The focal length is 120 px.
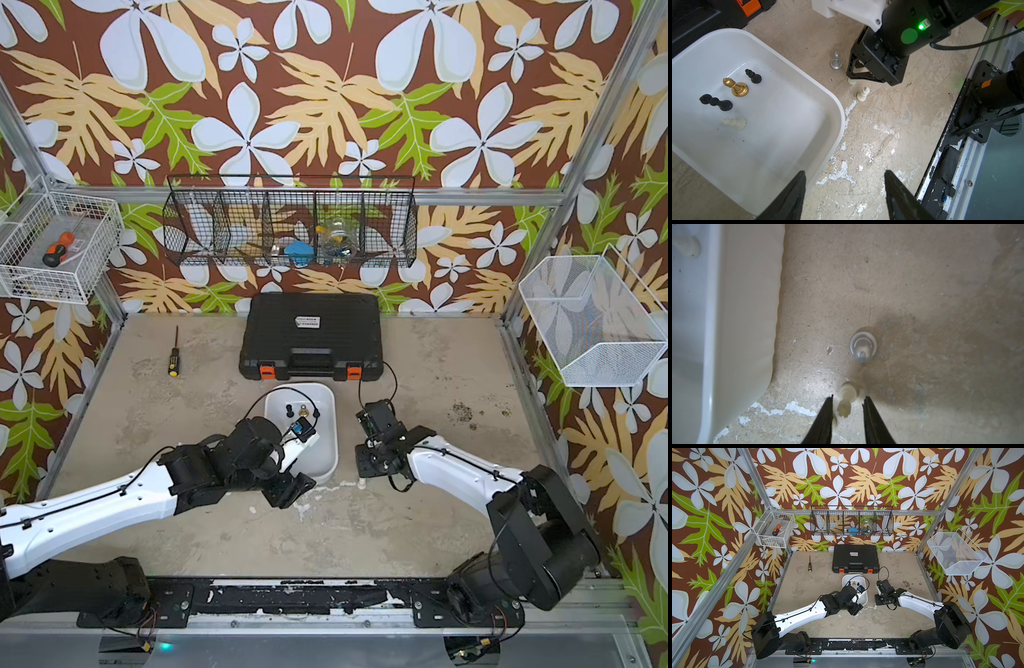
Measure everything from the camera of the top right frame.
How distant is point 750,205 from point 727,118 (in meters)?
0.145

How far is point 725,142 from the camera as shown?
0.667 feet

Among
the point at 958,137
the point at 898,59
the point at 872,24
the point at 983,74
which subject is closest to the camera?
the point at 872,24

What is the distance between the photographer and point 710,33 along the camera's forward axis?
181mm

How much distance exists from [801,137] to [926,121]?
10.17 inches

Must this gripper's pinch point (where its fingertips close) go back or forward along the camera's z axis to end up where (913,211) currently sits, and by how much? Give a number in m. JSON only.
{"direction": "back", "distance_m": 0.035}

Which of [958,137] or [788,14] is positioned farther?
[788,14]

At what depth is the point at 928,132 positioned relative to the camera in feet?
0.855

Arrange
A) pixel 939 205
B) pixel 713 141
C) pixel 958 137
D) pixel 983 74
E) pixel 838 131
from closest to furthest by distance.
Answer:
1. pixel 838 131
2. pixel 713 141
3. pixel 939 205
4. pixel 958 137
5. pixel 983 74

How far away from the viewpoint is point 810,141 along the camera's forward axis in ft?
0.729

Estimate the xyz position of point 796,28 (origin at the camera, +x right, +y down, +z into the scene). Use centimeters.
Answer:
(-11.5, -16.9, 28.0)

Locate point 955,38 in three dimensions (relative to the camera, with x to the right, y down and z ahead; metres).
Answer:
(0.300, -0.178, 0.339)

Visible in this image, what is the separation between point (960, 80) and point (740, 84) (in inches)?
18.84

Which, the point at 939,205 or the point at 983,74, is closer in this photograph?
the point at 939,205

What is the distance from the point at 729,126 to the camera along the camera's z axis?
0.210 metres

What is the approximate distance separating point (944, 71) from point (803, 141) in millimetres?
362

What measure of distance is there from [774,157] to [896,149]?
222 millimetres

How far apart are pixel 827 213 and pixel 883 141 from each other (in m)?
0.150

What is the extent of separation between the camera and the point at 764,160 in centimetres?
20.5

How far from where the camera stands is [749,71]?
0.683 feet

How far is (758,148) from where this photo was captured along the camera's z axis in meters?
0.208

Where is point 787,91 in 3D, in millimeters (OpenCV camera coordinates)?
(-115, -30, 239)

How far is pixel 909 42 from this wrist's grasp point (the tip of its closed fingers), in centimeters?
13.5

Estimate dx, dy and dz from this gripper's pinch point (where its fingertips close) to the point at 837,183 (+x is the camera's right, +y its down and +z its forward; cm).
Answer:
(-1.5, 7.2, 11.9)

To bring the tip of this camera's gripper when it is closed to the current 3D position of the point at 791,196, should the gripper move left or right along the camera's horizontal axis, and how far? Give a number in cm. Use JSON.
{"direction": "left", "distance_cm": 3.2}

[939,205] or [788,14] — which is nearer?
[939,205]

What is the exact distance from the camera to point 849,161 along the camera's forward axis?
0.225 m
